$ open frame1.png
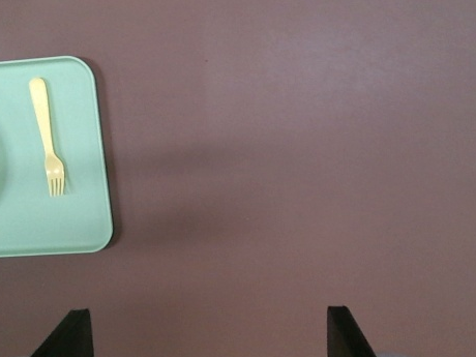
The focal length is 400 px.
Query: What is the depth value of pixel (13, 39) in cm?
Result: Approximately 51.4 centimeters
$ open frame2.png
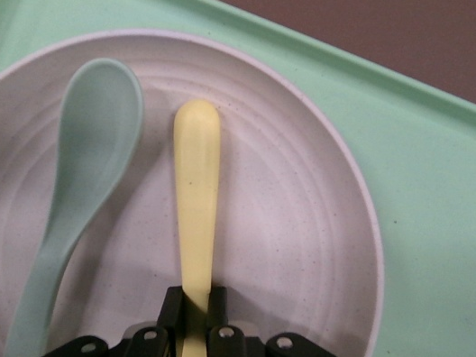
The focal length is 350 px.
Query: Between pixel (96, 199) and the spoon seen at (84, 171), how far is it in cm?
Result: Approximately 1.3 centimeters
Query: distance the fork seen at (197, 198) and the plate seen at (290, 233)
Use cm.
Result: Approximately 4.6 centimeters
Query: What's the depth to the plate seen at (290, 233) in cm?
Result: Approximately 16.0 centimeters
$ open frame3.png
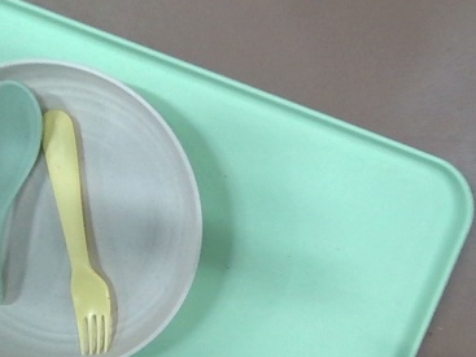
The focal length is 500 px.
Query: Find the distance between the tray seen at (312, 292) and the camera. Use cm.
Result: Approximately 32.5 centimeters
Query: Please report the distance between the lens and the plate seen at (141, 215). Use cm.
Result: Approximately 34.0 centimeters
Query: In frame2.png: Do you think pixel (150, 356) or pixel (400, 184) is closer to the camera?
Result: Pixel (150, 356)
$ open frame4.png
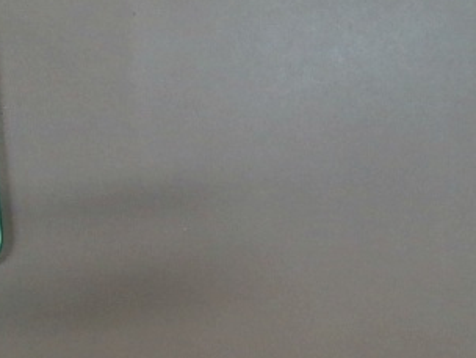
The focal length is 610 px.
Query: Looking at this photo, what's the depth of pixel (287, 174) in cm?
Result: Approximately 60.5 centimeters
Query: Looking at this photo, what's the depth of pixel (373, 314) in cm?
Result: Approximately 62.4 centimeters
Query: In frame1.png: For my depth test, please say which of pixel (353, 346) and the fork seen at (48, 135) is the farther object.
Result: The fork seen at (48, 135)
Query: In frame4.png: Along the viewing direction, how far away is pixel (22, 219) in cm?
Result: Approximately 60.9 centimeters
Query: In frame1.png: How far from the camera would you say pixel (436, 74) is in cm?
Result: Approximately 49.5 centimeters
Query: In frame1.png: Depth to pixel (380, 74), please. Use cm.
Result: Approximately 49.9 centimeters
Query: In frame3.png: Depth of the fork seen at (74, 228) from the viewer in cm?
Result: Approximately 34.3 centimeters
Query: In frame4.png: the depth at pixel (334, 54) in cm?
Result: Approximately 59.1 centimeters
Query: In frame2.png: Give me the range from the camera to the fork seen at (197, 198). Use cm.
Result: Approximately 14.6 centimeters
